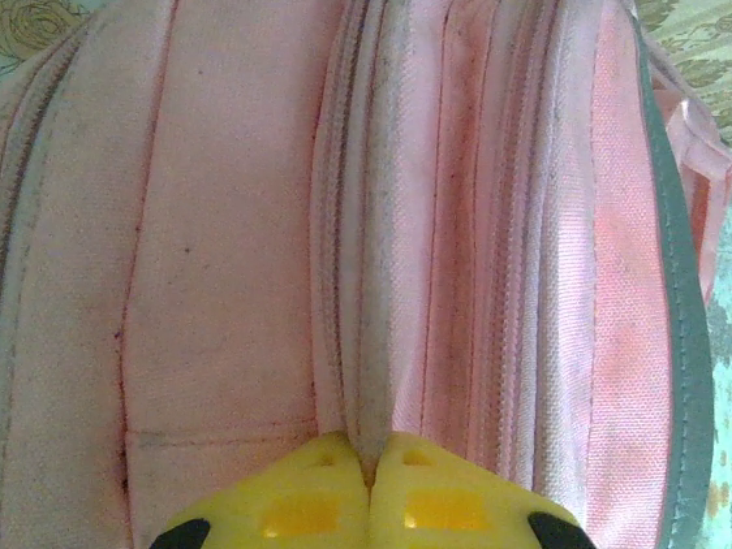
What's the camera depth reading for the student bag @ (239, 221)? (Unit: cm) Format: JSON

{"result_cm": 9.1}

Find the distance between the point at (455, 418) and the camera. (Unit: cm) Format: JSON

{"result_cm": 9.8}

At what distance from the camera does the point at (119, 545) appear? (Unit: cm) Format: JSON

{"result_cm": 9.1}

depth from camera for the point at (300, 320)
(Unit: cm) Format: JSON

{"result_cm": 8.9}

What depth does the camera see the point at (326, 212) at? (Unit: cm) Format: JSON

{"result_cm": 8.7}

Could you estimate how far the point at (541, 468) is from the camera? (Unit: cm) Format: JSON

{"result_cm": 9.0}

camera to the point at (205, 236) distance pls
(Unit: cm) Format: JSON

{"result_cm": 9.0}

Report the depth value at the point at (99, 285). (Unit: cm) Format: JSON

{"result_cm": 8.9}

